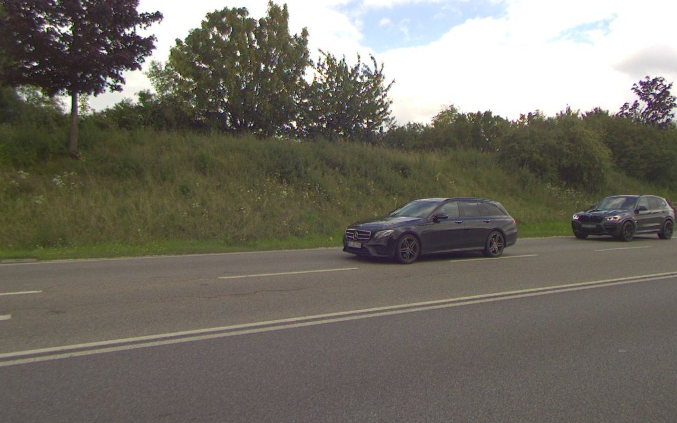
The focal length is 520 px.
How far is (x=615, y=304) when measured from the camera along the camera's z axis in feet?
24.9

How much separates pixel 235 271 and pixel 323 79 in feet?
76.3

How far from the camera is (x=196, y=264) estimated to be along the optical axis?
1036cm

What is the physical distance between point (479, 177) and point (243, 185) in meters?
13.8

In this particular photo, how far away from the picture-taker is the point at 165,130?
2173 centimetres

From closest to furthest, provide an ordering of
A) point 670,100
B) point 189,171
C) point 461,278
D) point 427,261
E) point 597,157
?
point 461,278
point 427,261
point 189,171
point 597,157
point 670,100

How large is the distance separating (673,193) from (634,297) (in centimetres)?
3389

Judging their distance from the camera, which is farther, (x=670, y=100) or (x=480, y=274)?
(x=670, y=100)

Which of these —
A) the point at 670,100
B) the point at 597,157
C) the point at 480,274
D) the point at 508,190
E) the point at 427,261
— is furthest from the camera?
the point at 670,100

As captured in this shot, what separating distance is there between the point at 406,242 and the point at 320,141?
530 inches

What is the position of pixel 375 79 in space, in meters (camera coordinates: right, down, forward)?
(2.02, -6.96, 28.45)

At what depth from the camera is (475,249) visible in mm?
14066

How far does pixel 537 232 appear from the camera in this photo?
21.5 meters

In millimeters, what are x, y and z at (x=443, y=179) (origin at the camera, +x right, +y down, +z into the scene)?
(5259, -1594, 26657)

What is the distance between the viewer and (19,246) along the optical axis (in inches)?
529

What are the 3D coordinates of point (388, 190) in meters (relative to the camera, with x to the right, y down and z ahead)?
(2.19, -0.93, 23.61)

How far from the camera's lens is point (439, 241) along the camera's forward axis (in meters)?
12.5

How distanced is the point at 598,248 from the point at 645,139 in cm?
2777

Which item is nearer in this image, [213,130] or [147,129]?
[147,129]

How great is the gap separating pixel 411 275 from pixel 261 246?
5.93 m

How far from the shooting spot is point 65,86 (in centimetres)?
1736

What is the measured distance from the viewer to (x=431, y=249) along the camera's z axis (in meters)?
12.4

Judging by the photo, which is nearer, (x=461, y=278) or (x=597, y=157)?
(x=461, y=278)
